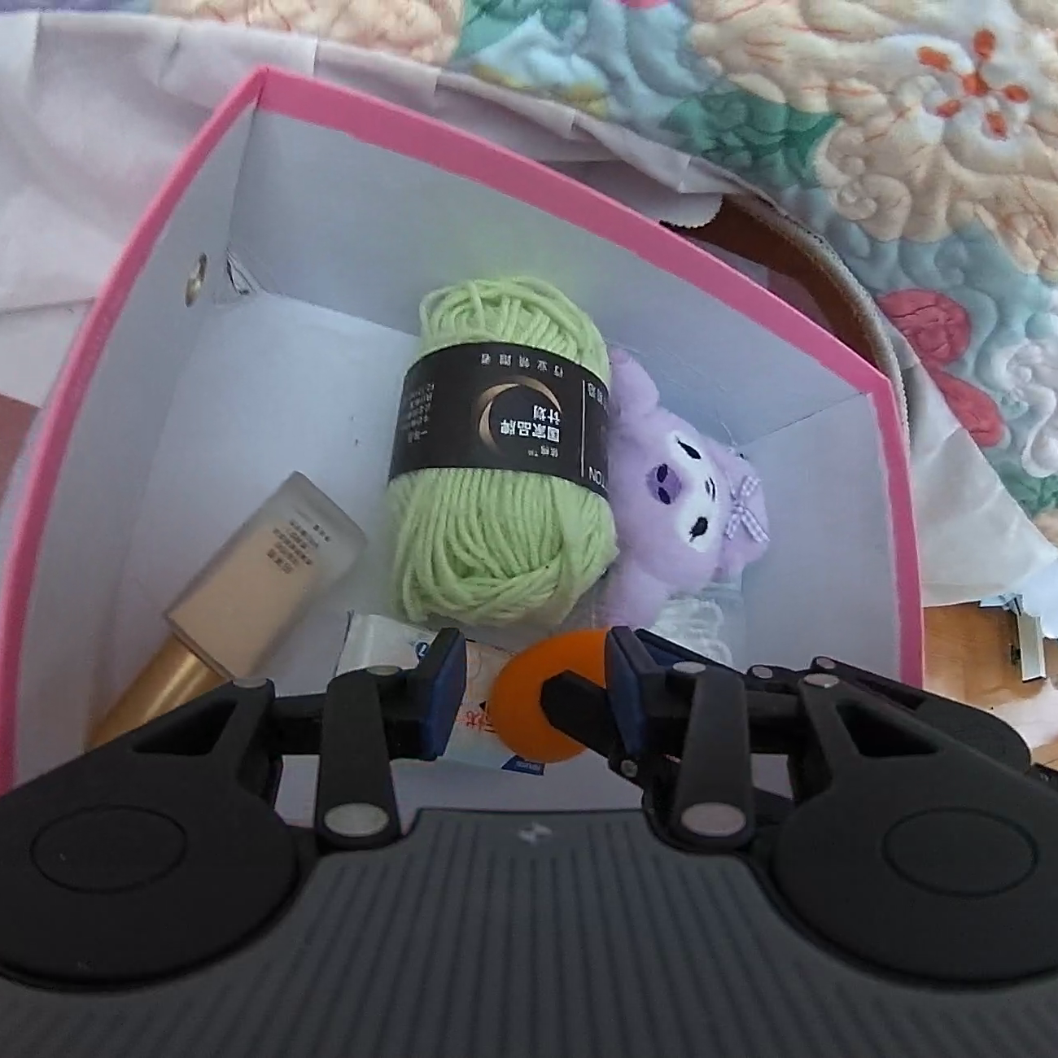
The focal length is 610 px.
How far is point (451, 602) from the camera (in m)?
0.181
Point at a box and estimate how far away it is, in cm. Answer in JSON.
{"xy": [118, 391], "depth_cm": 12.2}
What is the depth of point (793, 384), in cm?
26.4
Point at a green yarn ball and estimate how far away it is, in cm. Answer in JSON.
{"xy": [501, 505], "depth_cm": 18.0}
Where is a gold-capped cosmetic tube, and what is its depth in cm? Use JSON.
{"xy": [257, 587], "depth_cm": 16.9}
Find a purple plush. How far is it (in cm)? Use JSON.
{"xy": [688, 505], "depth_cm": 22.9}
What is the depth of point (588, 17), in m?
0.155
